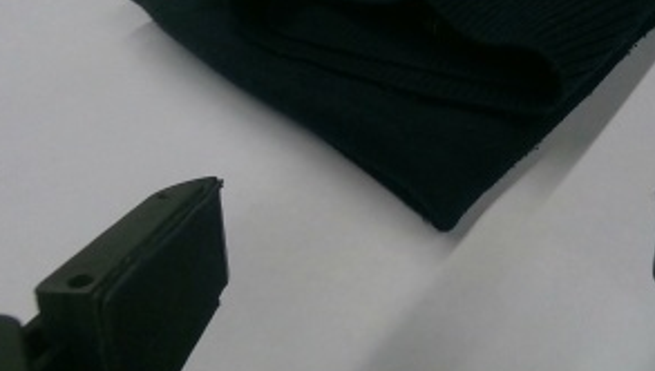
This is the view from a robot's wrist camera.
Range to point x=168, y=347?
(1) 0.077 metres (2) 0.171 metres (3) 0.115 metres (4) 0.052 metres
1
Check whether the distance from the camera to point x=642, y=52 exceeds 0.4 metres.
(1) No (2) Yes
1
Distance from camera: which is greater, point x=202, y=224 or point x=412, y=39?
(1) point x=412, y=39 (2) point x=202, y=224
1
Calculate the distance from point x=475, y=305 to point x=168, y=347.
(1) 0.107 metres (2) 0.172 metres
1
What's the distance from my viewpoint to point x=416, y=202?
(1) 0.128 metres (2) 0.182 metres
2
Is point x=309, y=197 more than 0.09 metres from where the picture was taken?
(1) No (2) Yes
2
Estimate depth: point x=475, y=305.
(1) 0.217 metres (2) 0.155 metres (3) 0.111 metres
2
